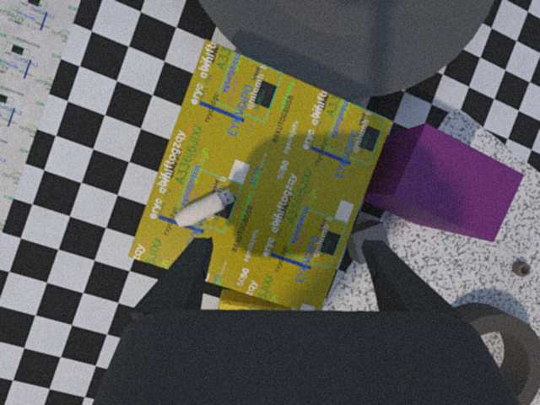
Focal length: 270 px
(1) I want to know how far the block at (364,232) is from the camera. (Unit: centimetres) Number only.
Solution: 22.1
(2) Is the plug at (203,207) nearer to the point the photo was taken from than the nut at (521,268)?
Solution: yes
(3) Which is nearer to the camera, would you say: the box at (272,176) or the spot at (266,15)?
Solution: box at (272,176)
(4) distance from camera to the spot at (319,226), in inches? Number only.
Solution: 6.7
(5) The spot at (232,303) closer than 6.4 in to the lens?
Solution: no
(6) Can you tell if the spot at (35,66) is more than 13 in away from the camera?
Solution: yes
